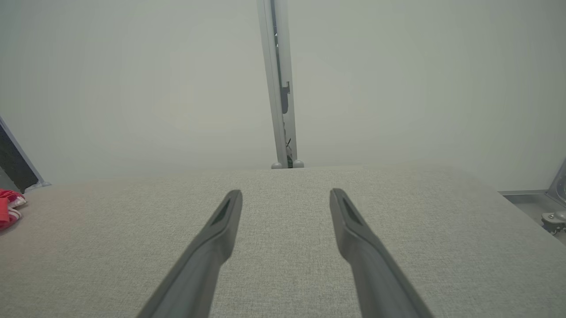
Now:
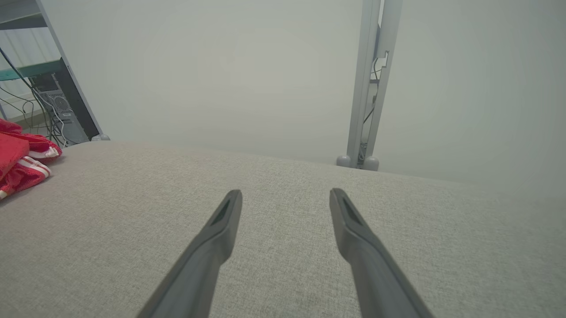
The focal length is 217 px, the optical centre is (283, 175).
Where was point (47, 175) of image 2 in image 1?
[18, 217]
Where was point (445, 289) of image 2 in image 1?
[313, 220]
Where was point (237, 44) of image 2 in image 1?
[171, 86]
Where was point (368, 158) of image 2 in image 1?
[295, 161]
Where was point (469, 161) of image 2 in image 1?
[363, 152]
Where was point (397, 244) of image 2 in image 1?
[291, 204]
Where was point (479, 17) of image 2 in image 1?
[342, 54]
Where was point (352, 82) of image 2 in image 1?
[269, 107]
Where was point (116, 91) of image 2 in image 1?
[56, 137]
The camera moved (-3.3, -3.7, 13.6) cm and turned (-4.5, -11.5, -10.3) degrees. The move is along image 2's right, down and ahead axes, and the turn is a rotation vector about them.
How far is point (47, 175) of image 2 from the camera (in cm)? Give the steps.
Match in image 1: (18, 217)
Lens distortion: too large to triangulate
Depth by eye ≈ 33.6 cm
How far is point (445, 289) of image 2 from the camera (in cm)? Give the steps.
Match in image 1: (313, 220)
Lens distortion: small
With the camera's turn undone = (313, 220) rotated by (4.5, 11.5, 10.3) degrees = (351, 213)
Parallax in x = 351 - 445 = -94 px
Pixels from centre = 351 - 283 = 68 px
Depth = (focal length · move right - pixels from centre · move ahead) / parallax = (217 · (-3.3) - 68 · 13.6) / (-94) = (-716.1 - 924.8) / (-94) = -1640.9 / (-94) = 17.5 cm
